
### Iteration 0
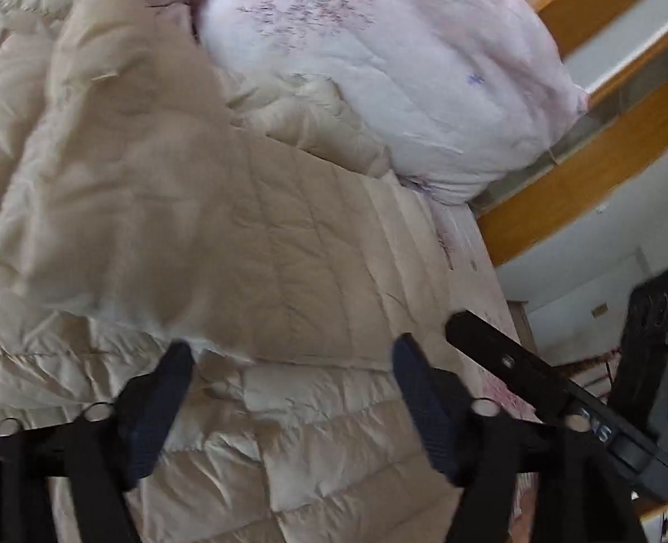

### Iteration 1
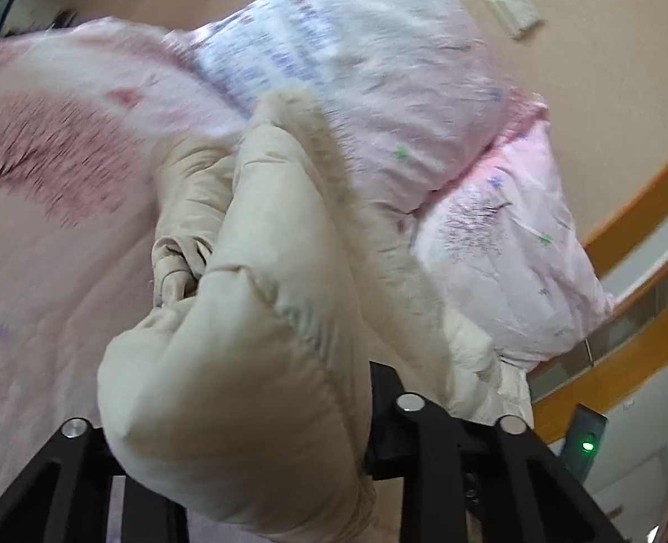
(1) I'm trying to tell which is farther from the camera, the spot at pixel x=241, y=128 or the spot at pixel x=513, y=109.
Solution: Of the spot at pixel x=241, y=128 and the spot at pixel x=513, y=109, the more distant from the viewpoint is the spot at pixel x=513, y=109.
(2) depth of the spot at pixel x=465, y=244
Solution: The spot at pixel x=465, y=244 appears at a camera distance of 22.4 inches.
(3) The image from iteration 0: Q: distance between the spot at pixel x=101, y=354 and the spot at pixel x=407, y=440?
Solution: Straight-line distance, the spot at pixel x=101, y=354 to the spot at pixel x=407, y=440: 6.6 inches.
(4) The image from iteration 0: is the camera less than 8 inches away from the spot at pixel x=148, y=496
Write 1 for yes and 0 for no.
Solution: 1
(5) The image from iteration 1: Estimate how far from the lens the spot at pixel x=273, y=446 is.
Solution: Measured from the camera, the spot at pixel x=273, y=446 is 2.4 inches away.
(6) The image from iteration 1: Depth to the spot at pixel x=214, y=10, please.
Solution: Along the camera's viewing axis, the spot at pixel x=214, y=10 is 17.4 inches out.
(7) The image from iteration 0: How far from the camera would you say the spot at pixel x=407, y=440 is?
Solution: The spot at pixel x=407, y=440 lies at roughly 7.3 inches from the camera.
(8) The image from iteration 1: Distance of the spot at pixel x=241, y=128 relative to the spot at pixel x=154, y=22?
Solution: The vector from the spot at pixel x=154, y=22 to the spot at pixel x=241, y=128 has a length of 13.4 inches.
